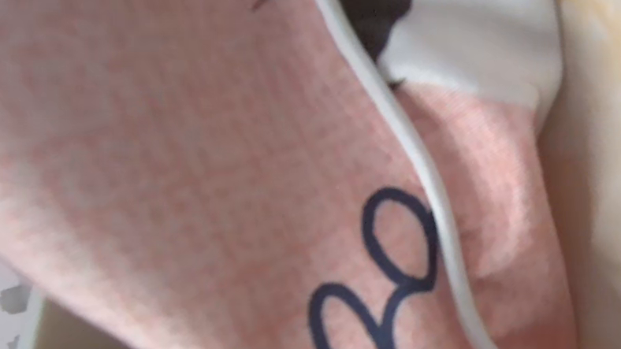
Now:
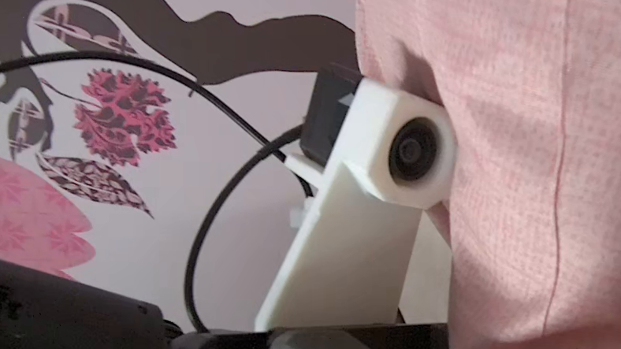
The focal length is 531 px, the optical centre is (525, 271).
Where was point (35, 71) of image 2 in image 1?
out of view
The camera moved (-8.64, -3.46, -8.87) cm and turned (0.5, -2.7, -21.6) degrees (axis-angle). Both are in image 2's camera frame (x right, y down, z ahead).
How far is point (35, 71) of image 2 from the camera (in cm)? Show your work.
Match in image 1: out of view, so can't triangulate
Estimated depth ≈ 45.3 cm
